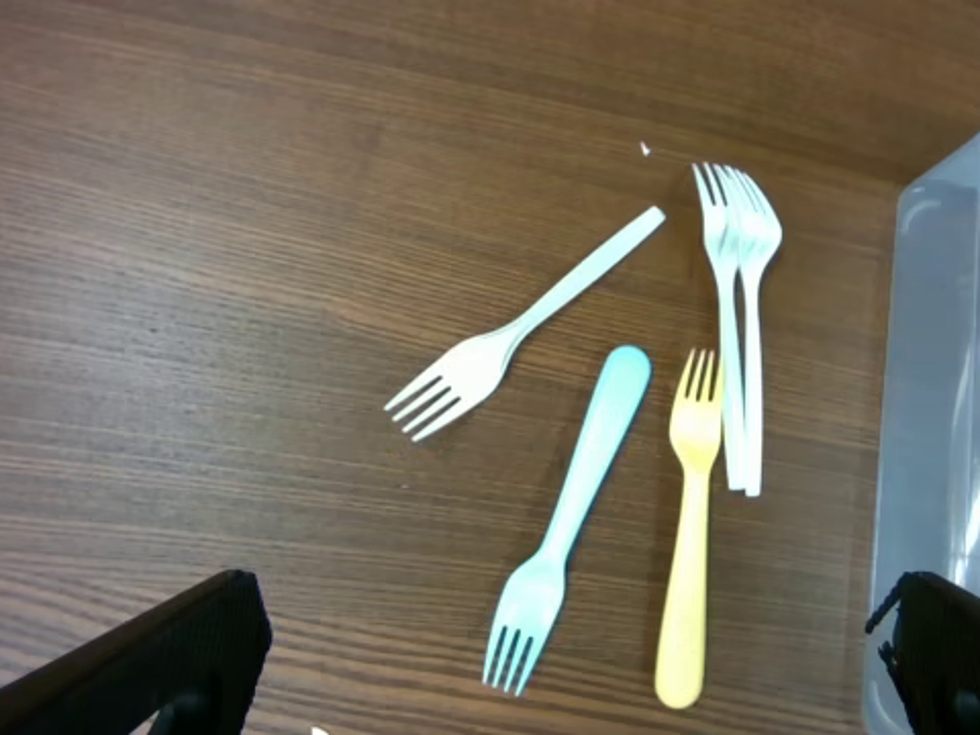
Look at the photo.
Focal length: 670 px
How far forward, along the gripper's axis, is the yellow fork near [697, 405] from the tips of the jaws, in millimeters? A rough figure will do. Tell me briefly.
Something like 206 mm.
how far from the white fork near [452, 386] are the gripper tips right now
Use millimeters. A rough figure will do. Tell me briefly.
That's about 209 mm.
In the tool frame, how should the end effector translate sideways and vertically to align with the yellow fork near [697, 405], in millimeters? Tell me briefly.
The gripper should go 55 mm right and 83 mm down.
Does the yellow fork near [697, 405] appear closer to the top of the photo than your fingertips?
Yes.
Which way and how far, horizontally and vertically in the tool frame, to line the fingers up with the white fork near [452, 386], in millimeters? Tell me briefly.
Move the gripper 58 mm left and 65 mm down.
